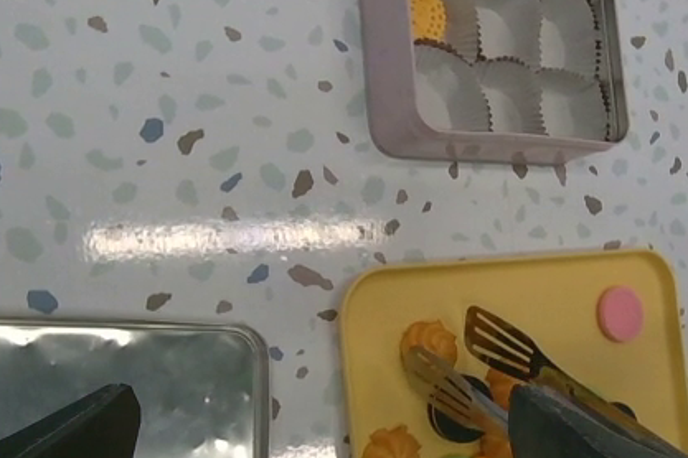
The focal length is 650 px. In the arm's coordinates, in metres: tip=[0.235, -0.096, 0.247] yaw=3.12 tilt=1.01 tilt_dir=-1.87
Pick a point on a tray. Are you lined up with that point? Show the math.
Tray: at (548, 294)
Going straight down, the gripper lands at: (164, 375)
Gap right in the picture: about 0.278 m
Gap up in the picture: about 0.060 m
Picture right, in the arm's axes = (cos(yaw), sin(yaw)) = (cos(3.12), sin(3.12)) = (-1.000, 0.022)
Picture up, in the arm's axes = (-sin(yaw), cos(yaw)) = (-0.022, -1.000)
Move = gap right * picture right + gap up * picture up = 0.278 * (-1.000, 0.022) + 0.060 * (-0.022, -1.000) = (-0.279, -0.054) m
Goal = tip + move = (0.235, -0.096) + (-0.279, -0.054) = (-0.044, -0.150) m
Length of the move = sqrt((-0.279)^2 + (-0.054)^2) = 0.284 m
Lined up (within 0.02 m)? 0.284 >= 0.02, so no
